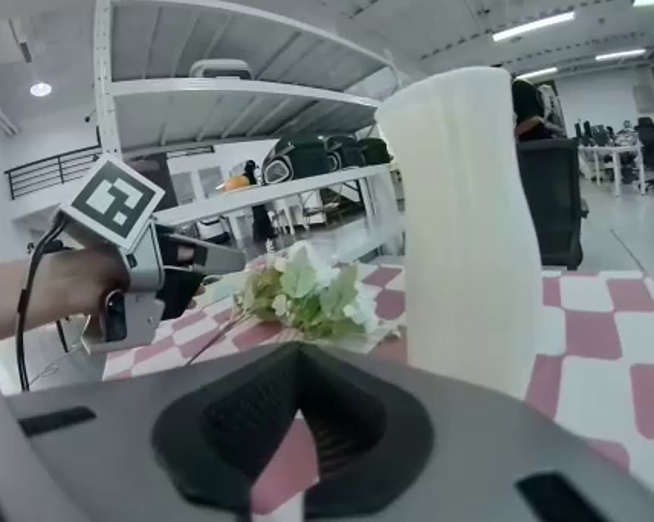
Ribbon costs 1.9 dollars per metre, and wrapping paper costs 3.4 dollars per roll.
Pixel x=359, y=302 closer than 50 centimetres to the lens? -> yes
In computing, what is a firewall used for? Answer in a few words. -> Blocking unwanted network traffic
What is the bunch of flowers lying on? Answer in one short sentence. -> The flowers are lying on a table with a checkered cloth.
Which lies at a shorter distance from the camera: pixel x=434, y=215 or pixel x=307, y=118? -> That would be pixel x=434, y=215.
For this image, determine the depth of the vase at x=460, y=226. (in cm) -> The depth is 10.3 centimetres.
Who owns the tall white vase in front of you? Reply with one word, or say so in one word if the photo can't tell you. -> Unknown
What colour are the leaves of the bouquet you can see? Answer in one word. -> Green
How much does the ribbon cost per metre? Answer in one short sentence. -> The ribbon costs 1.9 dollars per metre.
